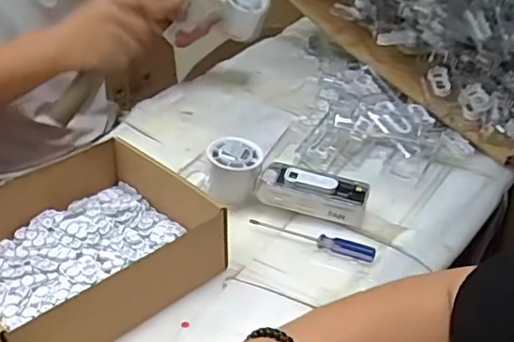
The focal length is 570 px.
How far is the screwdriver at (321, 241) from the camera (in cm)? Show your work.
Opposite edges: (249, 218), (375, 257)
Physical span across the line of sight: about 12.7 cm
Span in the image = sqrt((375 - 249)^2 + (257 - 218)^2) = 132 px
Depth = focal length * physical span / span in the image = 570 * 12.7 / 132 = 54.8 cm
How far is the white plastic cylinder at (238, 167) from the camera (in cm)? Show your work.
Opposite edges: (234, 136), (234, 206)
Physical span across the line of sight: about 7.1 cm
Span in the image = 206 - 136 = 70 px
Depth = focal length * physical span / span in the image = 570 * 7.1 / 70 = 57.8 cm
